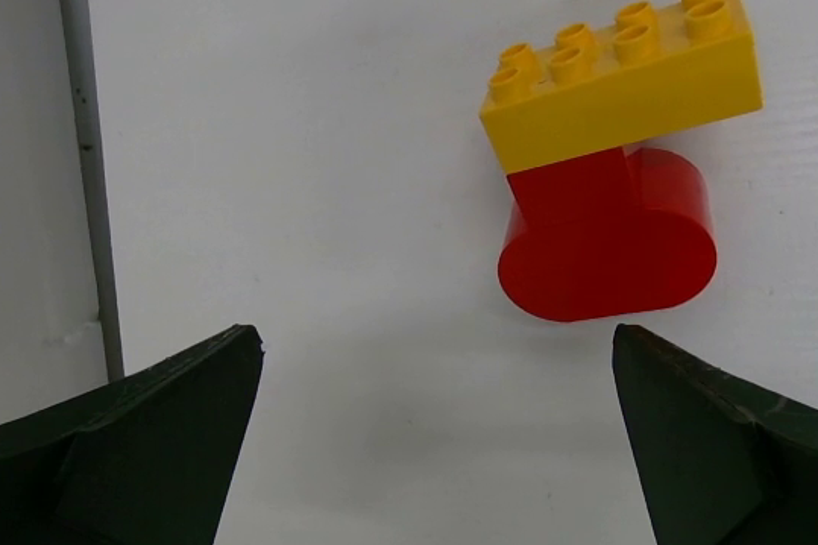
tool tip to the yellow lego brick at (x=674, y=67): 8.4 cm
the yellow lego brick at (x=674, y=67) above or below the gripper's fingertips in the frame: above
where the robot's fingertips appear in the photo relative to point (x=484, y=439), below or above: above
